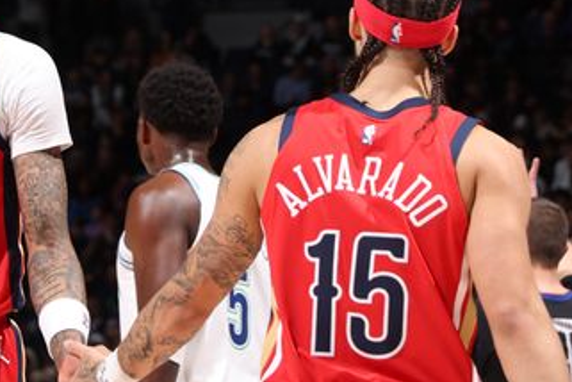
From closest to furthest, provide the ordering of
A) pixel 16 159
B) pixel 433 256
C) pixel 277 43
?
pixel 433 256, pixel 16 159, pixel 277 43

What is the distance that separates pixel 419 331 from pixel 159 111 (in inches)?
78.5

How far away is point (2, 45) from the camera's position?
526 cm

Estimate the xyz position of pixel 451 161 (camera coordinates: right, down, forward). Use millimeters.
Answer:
(348, -63, 4082)

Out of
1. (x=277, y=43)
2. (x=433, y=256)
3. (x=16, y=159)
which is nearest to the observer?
(x=433, y=256)

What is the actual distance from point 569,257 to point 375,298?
3.30 metres

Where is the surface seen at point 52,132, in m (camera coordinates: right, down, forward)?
(-0.64, -0.16, 5.20)

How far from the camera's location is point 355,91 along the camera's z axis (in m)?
4.32

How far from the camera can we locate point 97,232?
17.5 meters

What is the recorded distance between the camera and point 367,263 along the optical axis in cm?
405

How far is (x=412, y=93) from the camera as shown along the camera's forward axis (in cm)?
427

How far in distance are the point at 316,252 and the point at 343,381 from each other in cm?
27

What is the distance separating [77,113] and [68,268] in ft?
49.1

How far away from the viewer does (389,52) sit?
14.1ft

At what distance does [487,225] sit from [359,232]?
265mm

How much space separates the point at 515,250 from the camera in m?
4.02

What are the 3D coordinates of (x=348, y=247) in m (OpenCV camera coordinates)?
(0.13, 0.12, 4.05)

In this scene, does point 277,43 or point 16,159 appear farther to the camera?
point 277,43

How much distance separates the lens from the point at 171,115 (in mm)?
5847

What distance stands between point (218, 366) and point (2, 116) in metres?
1.09

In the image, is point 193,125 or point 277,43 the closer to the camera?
point 193,125

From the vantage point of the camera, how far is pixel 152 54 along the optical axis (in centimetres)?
2175

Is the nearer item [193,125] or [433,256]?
[433,256]
